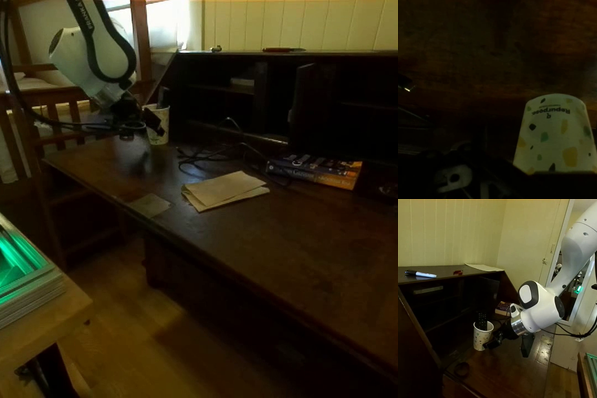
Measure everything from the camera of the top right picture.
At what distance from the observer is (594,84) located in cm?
17.0

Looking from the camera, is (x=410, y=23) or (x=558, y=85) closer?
(x=410, y=23)

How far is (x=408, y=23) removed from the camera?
0.466 feet

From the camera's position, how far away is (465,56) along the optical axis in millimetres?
164

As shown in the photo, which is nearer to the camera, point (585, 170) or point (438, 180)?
point (438, 180)

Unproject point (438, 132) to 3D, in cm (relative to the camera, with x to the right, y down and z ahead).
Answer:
(-9.6, 5.4, 33.2)

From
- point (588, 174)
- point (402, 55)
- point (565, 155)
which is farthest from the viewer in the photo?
point (402, 55)

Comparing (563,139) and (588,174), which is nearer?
(588,174)

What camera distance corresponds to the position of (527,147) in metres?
0.170

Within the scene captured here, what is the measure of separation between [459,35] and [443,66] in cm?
4.2

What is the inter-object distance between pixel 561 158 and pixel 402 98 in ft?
0.630

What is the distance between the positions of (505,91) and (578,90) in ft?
0.225

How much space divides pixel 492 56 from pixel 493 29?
0.027 metres

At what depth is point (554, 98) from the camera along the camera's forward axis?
0.617 ft

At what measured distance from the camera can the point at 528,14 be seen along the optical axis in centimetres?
12.2

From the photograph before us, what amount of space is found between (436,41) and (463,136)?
0.675ft

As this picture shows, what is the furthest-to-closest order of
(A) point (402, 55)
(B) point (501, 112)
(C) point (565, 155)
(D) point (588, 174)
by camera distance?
(B) point (501, 112)
(A) point (402, 55)
(C) point (565, 155)
(D) point (588, 174)

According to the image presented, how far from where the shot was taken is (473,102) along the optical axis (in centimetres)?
22.9

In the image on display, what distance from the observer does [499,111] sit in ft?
0.781

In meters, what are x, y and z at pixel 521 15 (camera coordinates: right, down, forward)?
(0.015, -0.051, 0.124)

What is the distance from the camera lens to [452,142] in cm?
36.7

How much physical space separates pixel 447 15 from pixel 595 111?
0.549 feet

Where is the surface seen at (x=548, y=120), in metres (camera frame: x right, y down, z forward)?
(0.044, 0.018, 0.175)
